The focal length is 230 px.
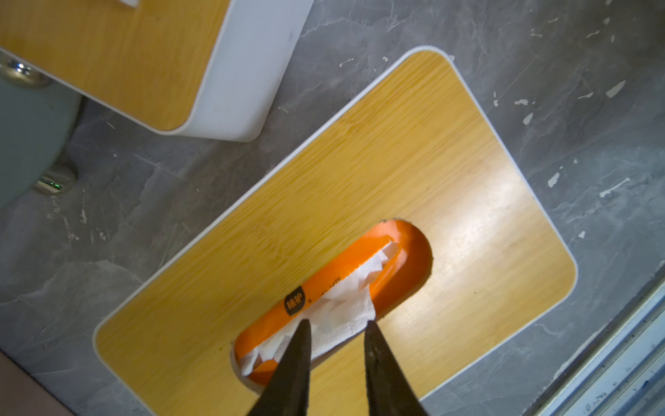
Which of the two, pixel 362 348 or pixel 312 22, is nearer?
pixel 362 348

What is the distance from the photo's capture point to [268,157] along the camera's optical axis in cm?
19.4

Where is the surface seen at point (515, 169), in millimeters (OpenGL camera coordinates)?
(78, 13, -101)

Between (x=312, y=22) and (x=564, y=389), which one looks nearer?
(x=312, y=22)

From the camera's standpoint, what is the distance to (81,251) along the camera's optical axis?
0.207m

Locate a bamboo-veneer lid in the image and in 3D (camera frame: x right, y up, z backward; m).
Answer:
(396, 162), at (0.027, 0.016, -0.100)

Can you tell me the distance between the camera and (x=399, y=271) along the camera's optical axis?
4.54 inches

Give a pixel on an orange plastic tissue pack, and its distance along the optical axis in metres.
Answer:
(406, 252), 0.115 metres

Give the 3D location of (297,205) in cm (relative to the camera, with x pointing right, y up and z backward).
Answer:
(-1.6, -0.2, -10.3)

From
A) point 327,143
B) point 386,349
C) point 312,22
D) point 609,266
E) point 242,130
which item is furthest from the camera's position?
point 609,266

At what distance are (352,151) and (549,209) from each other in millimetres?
203

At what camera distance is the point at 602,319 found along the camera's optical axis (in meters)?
0.212

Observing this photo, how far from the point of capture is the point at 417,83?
0.096 metres

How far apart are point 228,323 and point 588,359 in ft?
1.045

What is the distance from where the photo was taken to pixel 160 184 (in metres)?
0.198

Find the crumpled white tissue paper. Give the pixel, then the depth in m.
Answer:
(345,305), 0.110 m

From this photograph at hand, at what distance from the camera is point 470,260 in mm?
106

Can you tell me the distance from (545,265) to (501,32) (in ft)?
0.556

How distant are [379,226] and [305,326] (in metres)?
0.053

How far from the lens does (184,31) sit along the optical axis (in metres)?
0.094
